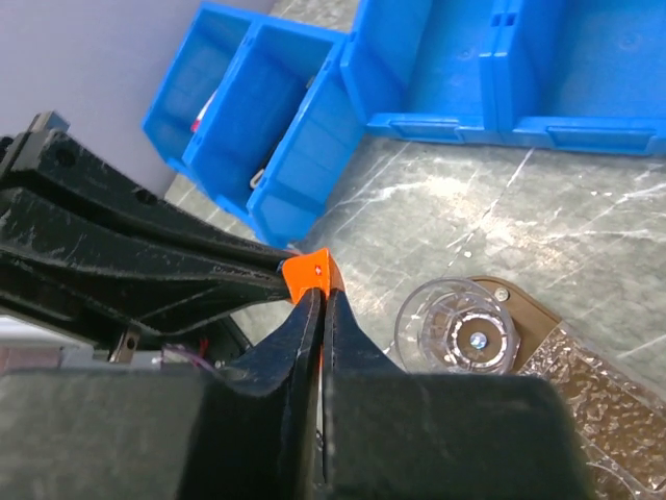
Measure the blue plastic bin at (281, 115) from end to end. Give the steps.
Actual size ≈ 25.0 cm
Edges: (216, 201), (304, 25)
Size in the image = √((304 - 216)² + (201 - 25)²) = 197 px
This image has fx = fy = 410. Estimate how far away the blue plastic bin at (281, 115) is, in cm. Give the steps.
Depth = focal length × actual size / size in the image = 410 × 25.0 / 197 = 52.0 cm
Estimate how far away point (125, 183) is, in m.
0.170
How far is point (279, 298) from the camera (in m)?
0.204
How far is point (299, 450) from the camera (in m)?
0.063
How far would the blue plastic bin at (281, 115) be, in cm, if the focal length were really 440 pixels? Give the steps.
Depth = focal length × actual size / size in the image = 440 × 25.0 / 197 = 55.8 cm
